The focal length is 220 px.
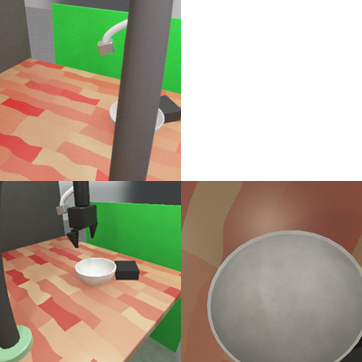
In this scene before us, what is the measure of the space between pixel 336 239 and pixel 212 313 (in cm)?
15.0

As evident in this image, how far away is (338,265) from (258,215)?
0.316 ft

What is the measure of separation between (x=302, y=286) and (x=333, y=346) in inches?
2.76

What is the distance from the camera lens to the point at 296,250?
0.226 meters

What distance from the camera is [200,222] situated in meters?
0.228

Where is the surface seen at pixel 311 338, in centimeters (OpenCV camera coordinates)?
(4.4, 7.4, 24.4)

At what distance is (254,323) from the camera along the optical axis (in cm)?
24.8

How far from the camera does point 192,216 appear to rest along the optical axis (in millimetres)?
227

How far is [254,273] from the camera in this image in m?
0.240

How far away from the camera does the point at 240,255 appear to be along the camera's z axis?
205mm

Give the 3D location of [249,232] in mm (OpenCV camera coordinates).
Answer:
(-24, -42, 233)

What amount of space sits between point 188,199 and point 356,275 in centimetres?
18.1

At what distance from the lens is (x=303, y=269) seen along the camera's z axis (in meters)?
0.242

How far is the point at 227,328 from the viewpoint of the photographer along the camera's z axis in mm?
220

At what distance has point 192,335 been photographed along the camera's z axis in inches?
10.54

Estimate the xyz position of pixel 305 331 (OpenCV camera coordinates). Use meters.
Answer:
(0.038, 0.069, 0.249)

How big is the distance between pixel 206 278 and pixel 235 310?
0.169 feet
